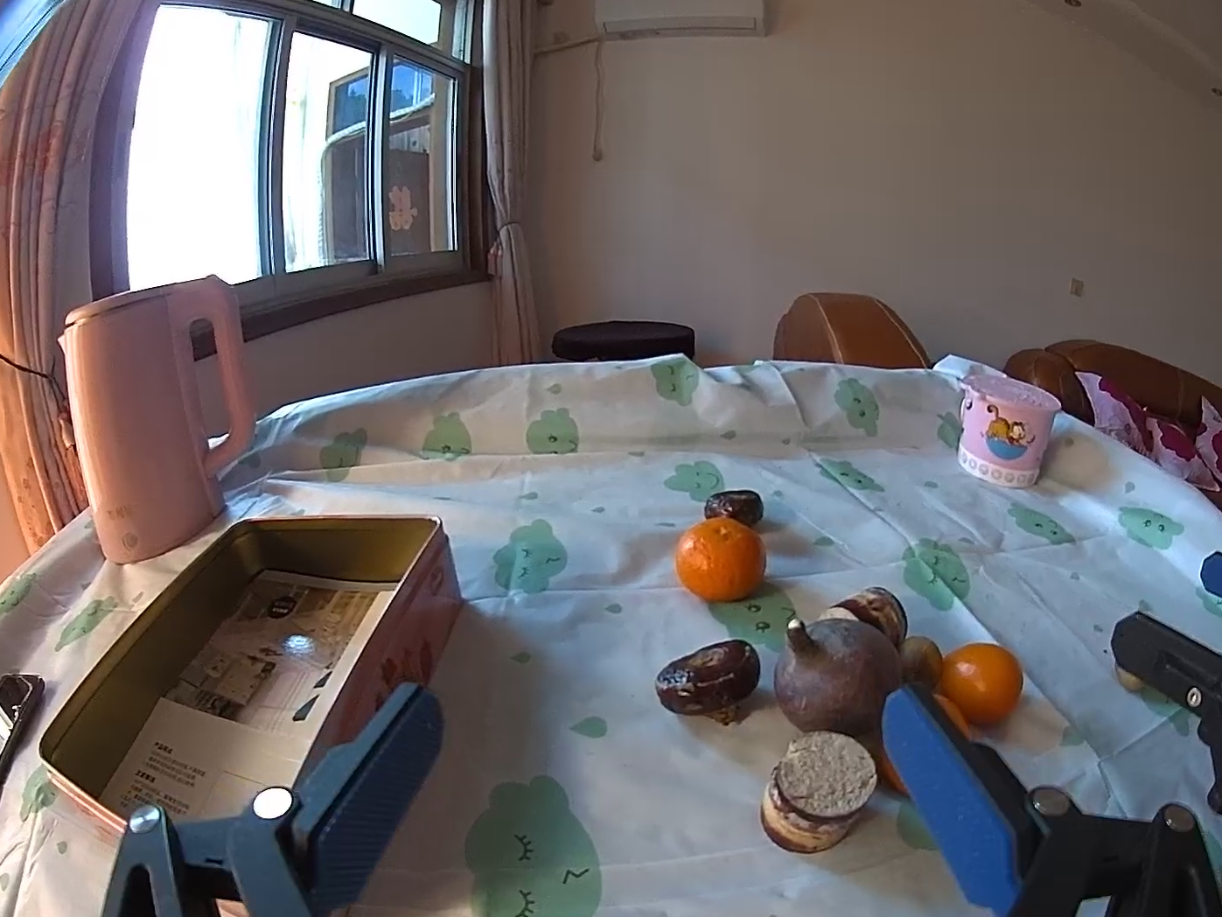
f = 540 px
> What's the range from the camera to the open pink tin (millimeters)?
223mm
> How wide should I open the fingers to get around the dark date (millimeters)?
37mm
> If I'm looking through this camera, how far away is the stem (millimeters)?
186mm
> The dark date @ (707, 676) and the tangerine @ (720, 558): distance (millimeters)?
80mm
